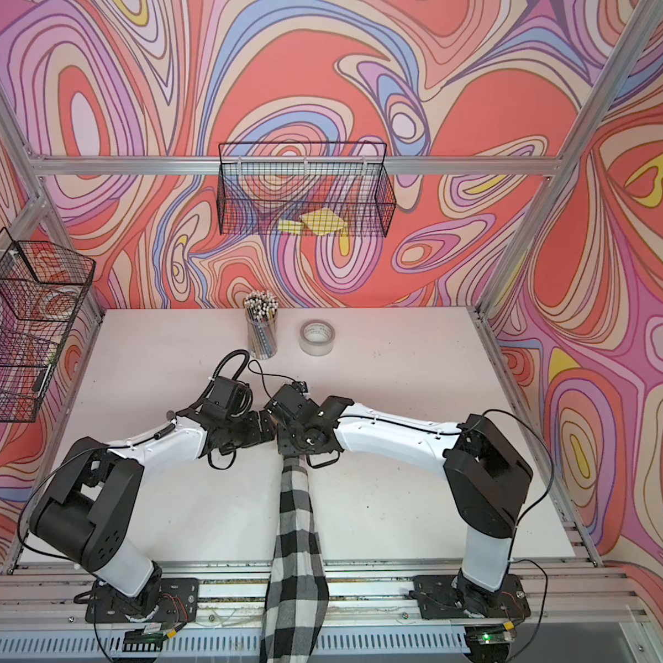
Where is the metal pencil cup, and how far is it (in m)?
(261, 306), 0.985 m
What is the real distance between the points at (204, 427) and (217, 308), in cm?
66.9
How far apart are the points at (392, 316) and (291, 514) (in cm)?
69.3
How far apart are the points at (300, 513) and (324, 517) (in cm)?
8.1
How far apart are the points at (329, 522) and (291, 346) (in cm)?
48.3
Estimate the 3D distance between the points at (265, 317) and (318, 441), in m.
0.427
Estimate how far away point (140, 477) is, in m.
0.473
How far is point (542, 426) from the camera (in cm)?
102.1
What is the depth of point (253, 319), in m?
1.007
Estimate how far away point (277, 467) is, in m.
0.926
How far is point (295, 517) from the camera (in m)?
0.804
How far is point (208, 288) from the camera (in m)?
1.215
